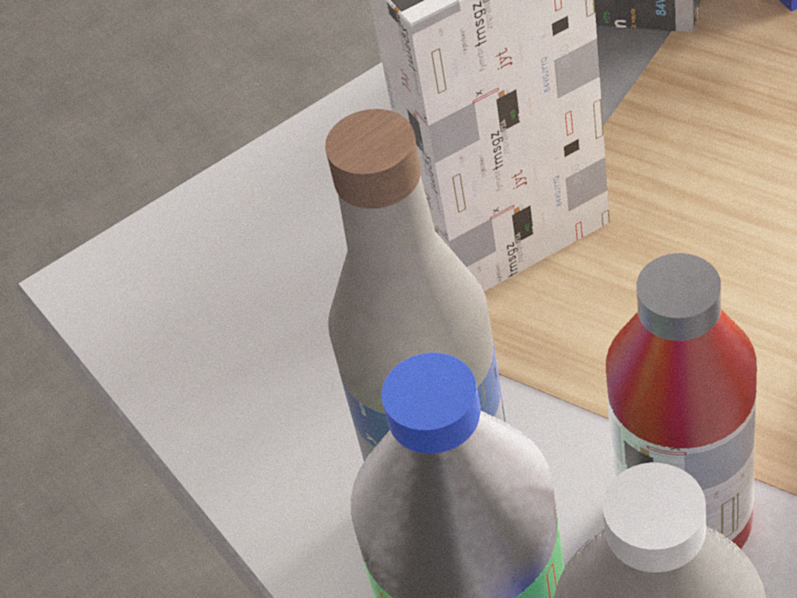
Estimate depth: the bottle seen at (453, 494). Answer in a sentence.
I'd estimate 0.566 m.

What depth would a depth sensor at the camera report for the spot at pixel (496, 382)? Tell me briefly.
0.677 m.

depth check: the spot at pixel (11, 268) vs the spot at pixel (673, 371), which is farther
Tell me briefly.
The spot at pixel (11, 268), I'd say.

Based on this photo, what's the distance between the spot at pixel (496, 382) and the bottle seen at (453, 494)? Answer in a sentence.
I'd say 0.118 m.

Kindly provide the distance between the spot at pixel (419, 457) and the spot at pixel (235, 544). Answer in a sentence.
My estimate is 0.227 m.

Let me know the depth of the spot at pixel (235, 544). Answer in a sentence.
It's 0.767 m away.

